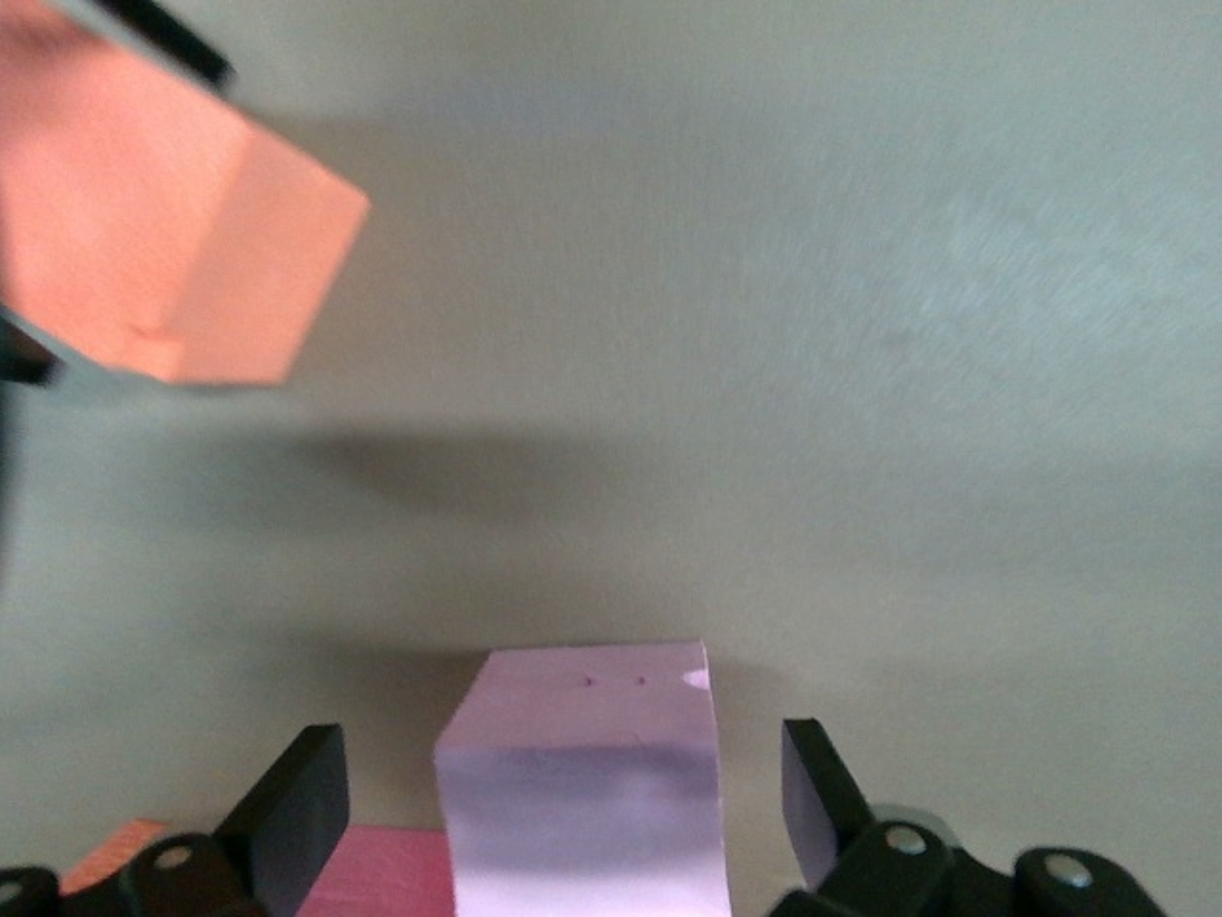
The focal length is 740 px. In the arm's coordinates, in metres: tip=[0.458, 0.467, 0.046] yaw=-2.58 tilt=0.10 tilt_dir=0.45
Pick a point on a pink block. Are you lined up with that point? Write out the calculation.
Pink block: pixel (581, 784)
Where the gripper would land: (566, 730)
Offset right in the picture: about 0.005 m
Offset up in the picture: about -0.004 m
Picture right, in the arm's axes = (cos(yaw), sin(yaw)) = (cos(-2.58), sin(-2.58)) = (-0.846, -0.533)
Picture up, in the arm's axes = (-sin(yaw), cos(yaw)) = (0.533, -0.846)
Move = offset right * picture right + offset up * picture up = 0.005 * (-0.846, -0.533) + (-0.004) * (0.533, -0.846) = (-0.006, 0.001) m
Goal = tip + move = (0.458, 0.467) + (-0.006, 0.001) = (0.452, 0.468) m
Distance to move = sqrt((-0.006)^2 + 0.001^2) = 0.006 m
Lined up (within 0.02 m)? 0.006 < 0.02, so yes
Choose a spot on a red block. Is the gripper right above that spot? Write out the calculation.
Red block: pixel (394, 870)
Where the gripper would land: (566, 730)
Offset right in the picture: about -0.056 m
Offset up in the picture: about -0.059 m
Picture right, in the arm's axes = (cos(yaw), sin(yaw)) = (cos(-2.58), sin(-2.58)) = (-0.846, -0.533)
Picture up, in the arm's axes = (-sin(yaw), cos(yaw)) = (0.533, -0.846)
Move = offset right * picture right + offset up * picture up = -0.056 * (-0.846, -0.533) + (-0.059) * (0.533, -0.846) = (0.016, 0.080) m
Goal = tip + move = (0.458, 0.467) + (0.016, 0.080) = (0.474, 0.547) m
Distance to move = sqrt(0.016^2 + 0.080^2) = 0.082 m
Lined up (within 0.02 m)? 0.082 >= 0.02, so no
